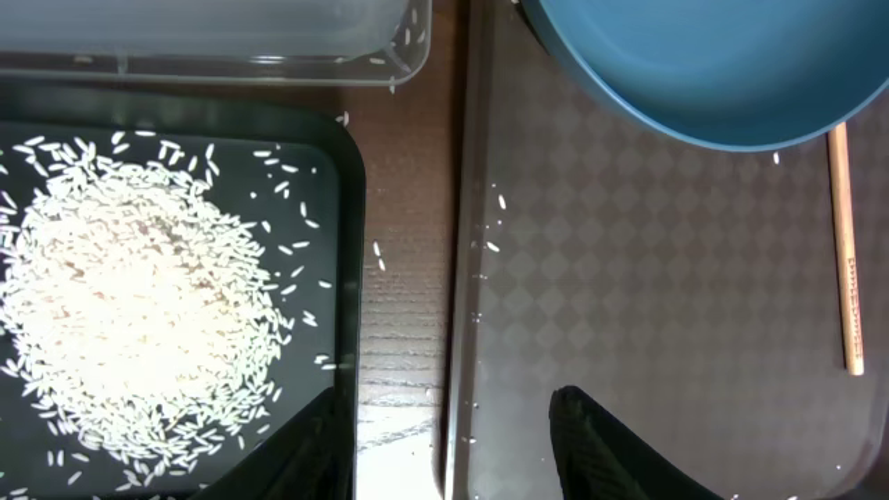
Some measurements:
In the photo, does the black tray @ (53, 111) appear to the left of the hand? Yes.
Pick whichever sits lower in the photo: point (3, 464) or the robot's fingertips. In the photo, point (3, 464) appears lower than the robot's fingertips.
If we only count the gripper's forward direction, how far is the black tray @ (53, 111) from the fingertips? Still 10.5 centimeters.
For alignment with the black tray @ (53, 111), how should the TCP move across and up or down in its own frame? It's 15.0 centimeters left and 4.5 centimeters up in the gripper's frame.
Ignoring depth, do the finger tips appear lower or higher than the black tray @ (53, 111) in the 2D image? In the 2D image, the finger tips appear lower than the black tray @ (53, 111).
